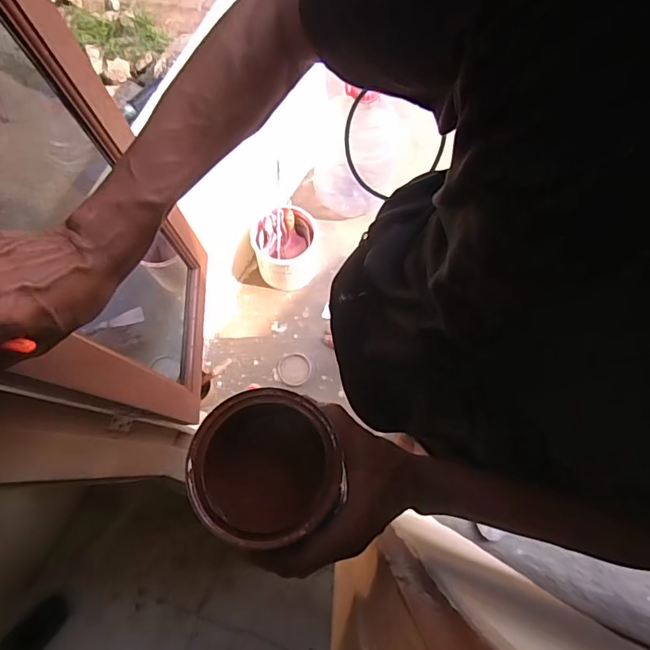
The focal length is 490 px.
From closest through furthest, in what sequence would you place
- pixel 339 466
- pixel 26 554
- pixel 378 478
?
pixel 339 466
pixel 378 478
pixel 26 554

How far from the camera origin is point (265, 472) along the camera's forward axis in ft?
1.307

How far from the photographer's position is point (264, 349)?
1398mm

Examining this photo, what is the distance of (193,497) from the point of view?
0.321 metres

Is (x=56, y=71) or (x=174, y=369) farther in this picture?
(x=174, y=369)

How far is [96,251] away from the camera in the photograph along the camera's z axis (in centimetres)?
33.6

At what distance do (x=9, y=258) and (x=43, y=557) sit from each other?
51.24 inches

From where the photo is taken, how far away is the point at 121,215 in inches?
13.60

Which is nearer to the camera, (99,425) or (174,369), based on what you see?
(99,425)

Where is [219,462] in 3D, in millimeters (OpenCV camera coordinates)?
(-86, 112, 398)

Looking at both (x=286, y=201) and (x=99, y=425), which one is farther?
(x=286, y=201)

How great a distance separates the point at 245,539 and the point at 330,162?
139.5cm

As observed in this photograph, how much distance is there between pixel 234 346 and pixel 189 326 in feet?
1.199

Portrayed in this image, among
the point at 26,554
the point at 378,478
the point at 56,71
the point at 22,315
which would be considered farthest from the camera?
the point at 26,554

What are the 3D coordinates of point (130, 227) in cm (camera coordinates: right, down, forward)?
(-14.0, -7.0, 35.0)

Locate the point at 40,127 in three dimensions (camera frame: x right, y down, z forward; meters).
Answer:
(-0.714, -0.495, 1.224)

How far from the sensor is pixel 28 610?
1.285 metres

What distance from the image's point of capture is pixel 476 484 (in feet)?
1.363

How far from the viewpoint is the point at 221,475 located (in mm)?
394

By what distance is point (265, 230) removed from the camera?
4.436 feet

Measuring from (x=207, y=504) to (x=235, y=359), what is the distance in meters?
1.078

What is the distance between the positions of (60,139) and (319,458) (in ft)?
4.037

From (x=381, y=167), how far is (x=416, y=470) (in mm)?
1041
